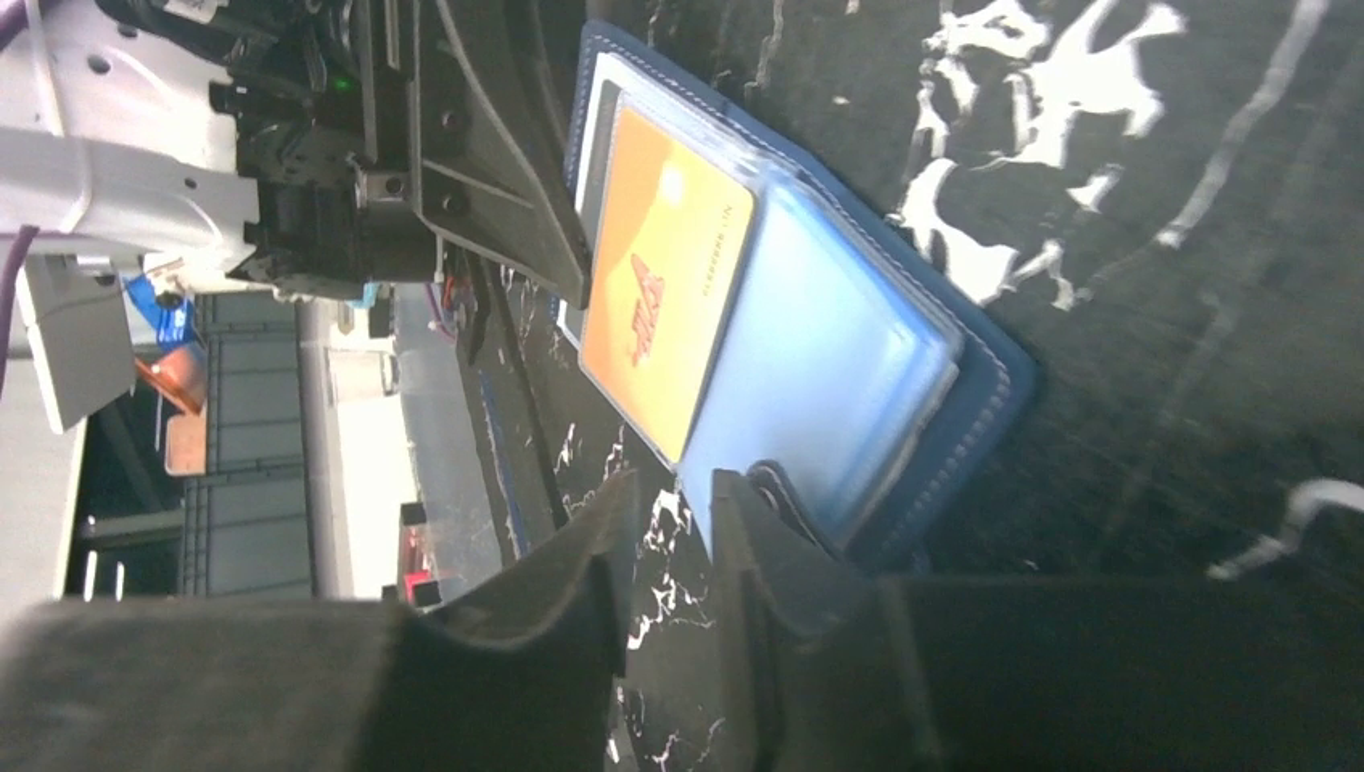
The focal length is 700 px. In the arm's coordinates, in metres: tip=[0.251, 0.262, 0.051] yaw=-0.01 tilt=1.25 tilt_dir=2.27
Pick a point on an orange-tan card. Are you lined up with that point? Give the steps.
Orange-tan card: at (679, 208)
Where the gripper would land, going straight down: (795, 460)
Gap right in the image ≈ -0.023 m
Gap up in the image ≈ 0.063 m
Image right, in the arm's axes = (cos(yaw), sin(yaw)) = (cos(-0.01), sin(-0.01)) = (1.000, -0.010)
Image up, in the arm's axes = (-sin(yaw), cos(yaw)) = (0.010, 1.000)
Move = gap right * image right + gap up * image up = -0.023 * (1.000, -0.010) + 0.063 * (0.010, 1.000) = (-0.022, 0.063) m
Target = tip + move = (0.251, 0.262) + (-0.022, 0.063) = (0.229, 0.325) m
Length of the move = sqrt((-0.022)^2 + 0.063^2) = 0.067 m
Lined up (within 0.02 m)? 0.067 >= 0.02, so no
